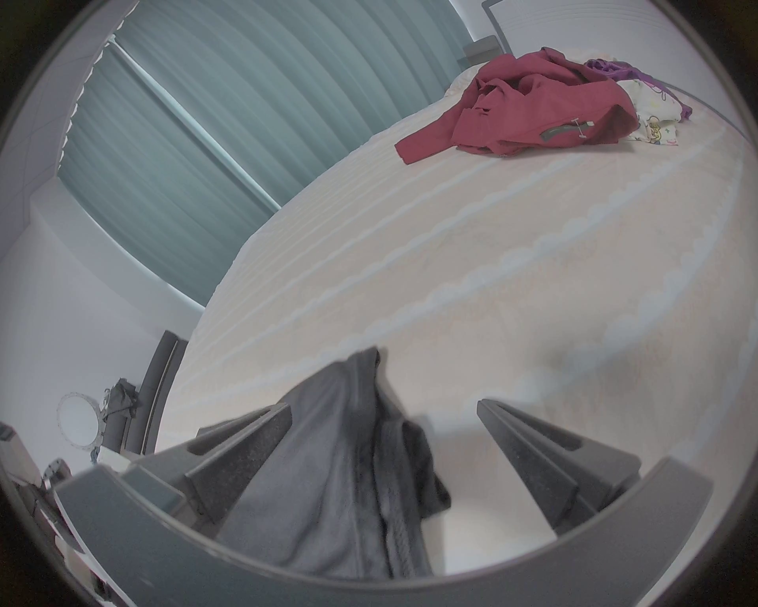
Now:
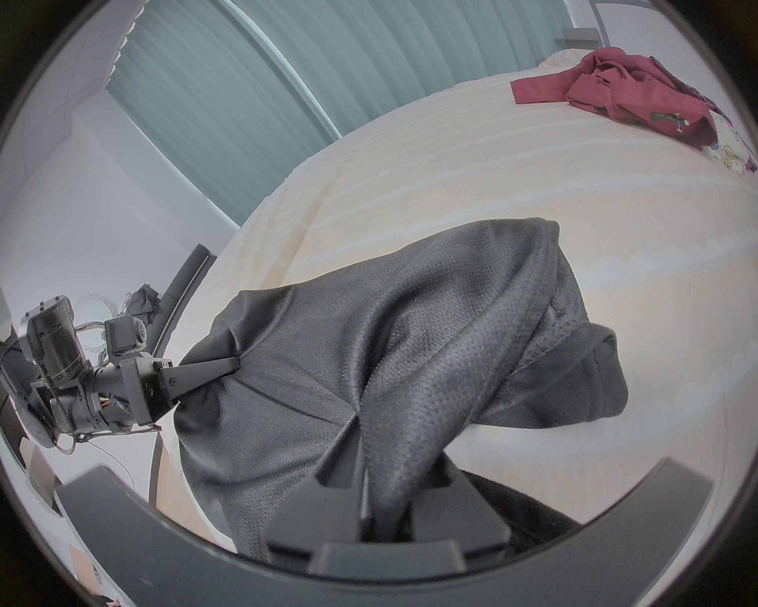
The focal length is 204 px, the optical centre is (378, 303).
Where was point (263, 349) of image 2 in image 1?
hidden
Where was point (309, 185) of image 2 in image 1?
[245, 281]
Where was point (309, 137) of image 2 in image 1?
[250, 212]
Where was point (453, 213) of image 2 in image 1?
[319, 356]
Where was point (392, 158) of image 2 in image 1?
[297, 261]
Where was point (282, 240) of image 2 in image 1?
[223, 356]
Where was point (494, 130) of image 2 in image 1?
[374, 217]
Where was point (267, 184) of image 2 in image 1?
[220, 262]
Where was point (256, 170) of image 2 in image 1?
[208, 250]
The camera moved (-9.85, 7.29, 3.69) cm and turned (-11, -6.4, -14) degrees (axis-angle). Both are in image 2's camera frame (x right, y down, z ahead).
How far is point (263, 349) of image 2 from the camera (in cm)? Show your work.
In image 1: hidden, so can't triangulate
Depth ≈ 19.8 cm
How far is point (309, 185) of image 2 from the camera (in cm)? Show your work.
In image 1: (245, 281)
Lens distortion: too large to triangulate
Depth ≈ 49.6 cm
